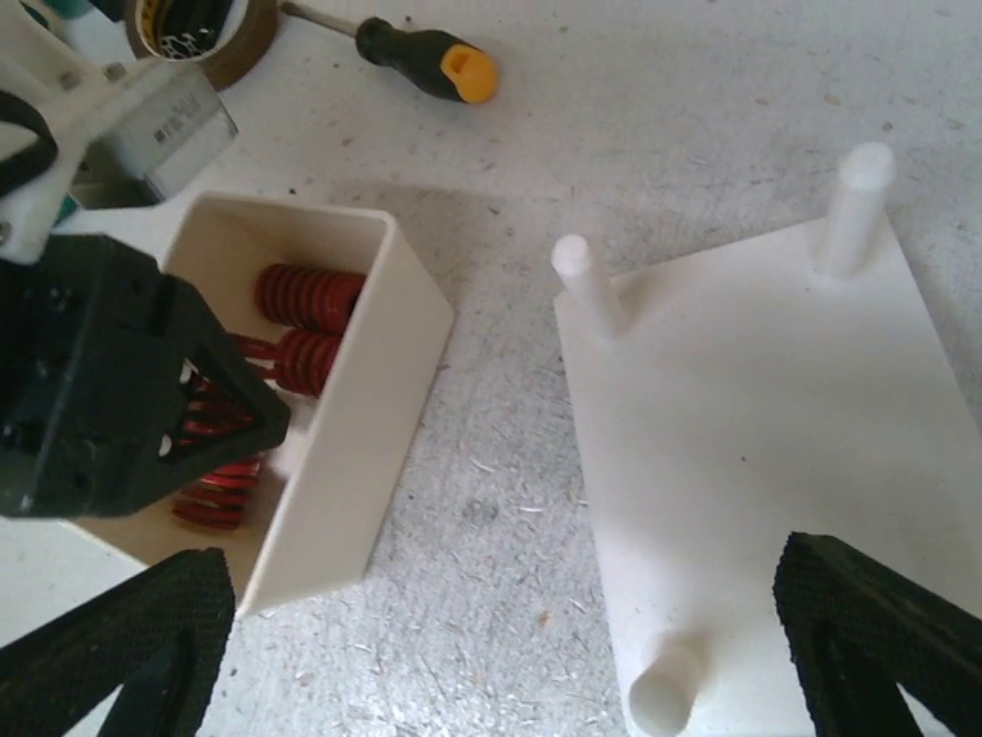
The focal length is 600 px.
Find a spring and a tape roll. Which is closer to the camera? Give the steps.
Spring: pixel (301, 298), depth ≈ 26.7 cm
Tape roll: pixel (233, 57), depth ≈ 37.1 cm
Comparison: 26.7 < 37.1
Closer to the camera: spring
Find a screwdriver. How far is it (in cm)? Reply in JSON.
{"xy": [448, 68], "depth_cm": 28.3}
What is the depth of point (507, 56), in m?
0.31
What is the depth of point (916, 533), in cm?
17.2
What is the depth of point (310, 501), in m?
0.20
